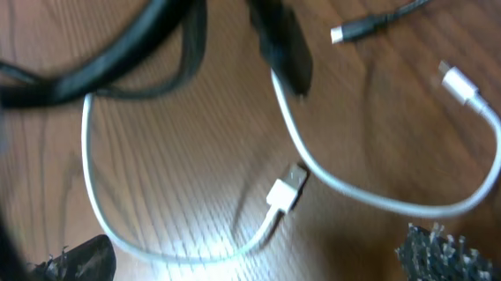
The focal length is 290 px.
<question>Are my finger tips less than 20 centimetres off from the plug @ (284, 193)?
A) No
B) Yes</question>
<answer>B) Yes</answer>
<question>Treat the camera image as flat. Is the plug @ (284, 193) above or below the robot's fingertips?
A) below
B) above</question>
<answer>B) above</answer>
